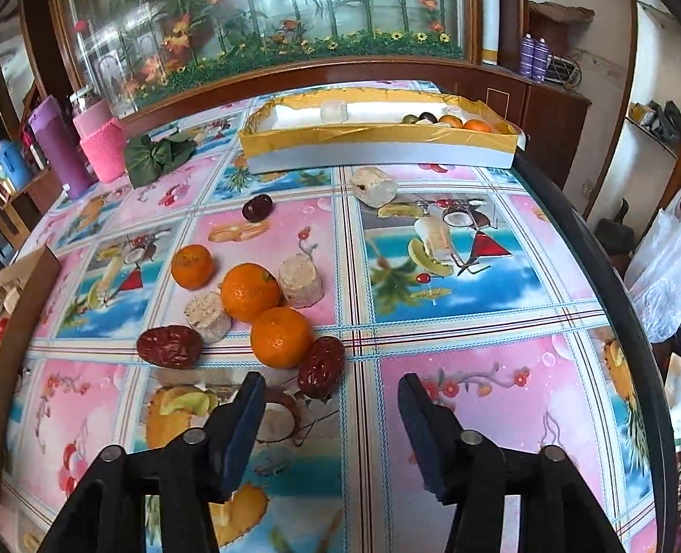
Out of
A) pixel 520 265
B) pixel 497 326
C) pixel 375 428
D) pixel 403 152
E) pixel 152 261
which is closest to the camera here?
pixel 375 428

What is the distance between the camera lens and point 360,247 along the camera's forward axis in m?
0.212

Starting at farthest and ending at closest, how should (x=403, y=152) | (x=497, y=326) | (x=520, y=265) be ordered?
(x=403, y=152) > (x=520, y=265) > (x=497, y=326)

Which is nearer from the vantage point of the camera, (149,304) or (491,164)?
(149,304)

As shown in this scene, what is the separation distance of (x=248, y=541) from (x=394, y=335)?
13.5 cm

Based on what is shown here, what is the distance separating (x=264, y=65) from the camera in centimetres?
100.6

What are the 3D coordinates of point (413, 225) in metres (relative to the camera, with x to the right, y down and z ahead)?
(0.056, -0.040, 0.224)

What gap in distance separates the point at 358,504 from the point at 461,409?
69 mm

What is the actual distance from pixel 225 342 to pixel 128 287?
124 mm

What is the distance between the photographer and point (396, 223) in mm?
226

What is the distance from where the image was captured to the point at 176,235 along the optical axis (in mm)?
245

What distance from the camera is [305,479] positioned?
11.5 centimetres

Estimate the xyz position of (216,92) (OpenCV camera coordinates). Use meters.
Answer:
(-0.505, -0.788, 0.998)

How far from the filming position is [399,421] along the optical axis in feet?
0.430

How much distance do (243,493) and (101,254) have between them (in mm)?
285

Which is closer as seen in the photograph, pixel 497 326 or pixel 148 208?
pixel 497 326

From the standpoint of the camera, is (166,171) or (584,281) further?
(166,171)

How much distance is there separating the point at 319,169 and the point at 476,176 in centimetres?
16.2

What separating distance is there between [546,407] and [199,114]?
658mm

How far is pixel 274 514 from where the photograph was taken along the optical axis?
0.103 metres

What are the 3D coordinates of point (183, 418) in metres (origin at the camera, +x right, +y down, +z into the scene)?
(-0.088, 0.078, 0.136)

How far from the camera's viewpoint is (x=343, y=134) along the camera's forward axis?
0.258 m

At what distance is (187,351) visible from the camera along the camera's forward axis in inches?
5.69
